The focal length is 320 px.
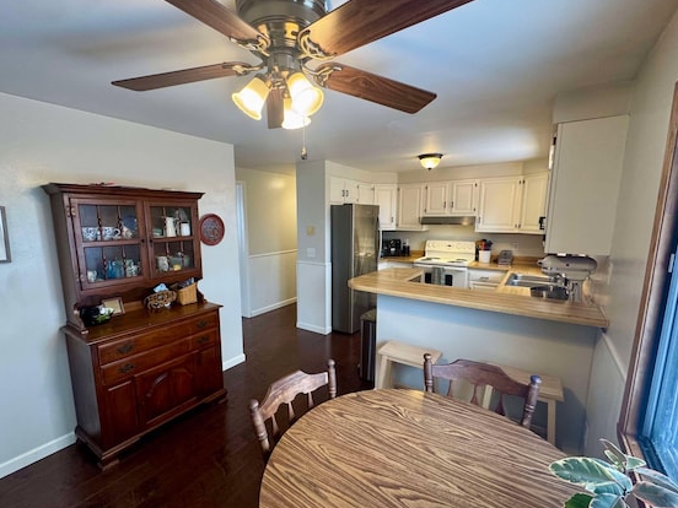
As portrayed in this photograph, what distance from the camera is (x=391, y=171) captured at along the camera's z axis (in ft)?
16.7

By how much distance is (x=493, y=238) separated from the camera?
4.94 metres

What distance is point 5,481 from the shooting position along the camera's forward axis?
1.75 m

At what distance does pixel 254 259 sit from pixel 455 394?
11.3ft

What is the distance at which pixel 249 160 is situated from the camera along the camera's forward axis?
12.8 ft

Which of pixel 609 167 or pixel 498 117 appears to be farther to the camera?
pixel 498 117

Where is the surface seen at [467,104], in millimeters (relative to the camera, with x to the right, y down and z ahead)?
(820, -958, 2144)

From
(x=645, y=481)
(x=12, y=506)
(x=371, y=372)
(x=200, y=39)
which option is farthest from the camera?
(x=371, y=372)

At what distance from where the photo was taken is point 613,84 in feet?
5.92

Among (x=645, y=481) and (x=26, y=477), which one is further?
(x=26, y=477)

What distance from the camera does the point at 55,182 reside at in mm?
1991

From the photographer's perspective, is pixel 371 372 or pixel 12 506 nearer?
pixel 12 506

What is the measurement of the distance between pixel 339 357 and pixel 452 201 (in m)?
2.88

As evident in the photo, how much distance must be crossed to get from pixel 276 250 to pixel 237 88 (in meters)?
3.60

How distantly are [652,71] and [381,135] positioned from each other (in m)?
1.70

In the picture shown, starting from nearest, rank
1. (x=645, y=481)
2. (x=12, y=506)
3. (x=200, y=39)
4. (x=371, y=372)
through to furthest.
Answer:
(x=645, y=481), (x=200, y=39), (x=12, y=506), (x=371, y=372)

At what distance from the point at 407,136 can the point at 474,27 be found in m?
1.64

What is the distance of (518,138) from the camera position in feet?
10.1

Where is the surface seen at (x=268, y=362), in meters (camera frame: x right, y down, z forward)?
(-0.78, 1.20, 3.37)

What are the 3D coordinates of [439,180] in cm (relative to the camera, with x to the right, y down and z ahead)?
(150, -110, 497)

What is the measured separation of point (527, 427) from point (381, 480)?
0.74 meters

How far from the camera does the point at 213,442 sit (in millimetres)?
2133

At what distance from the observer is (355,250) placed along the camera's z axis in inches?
163
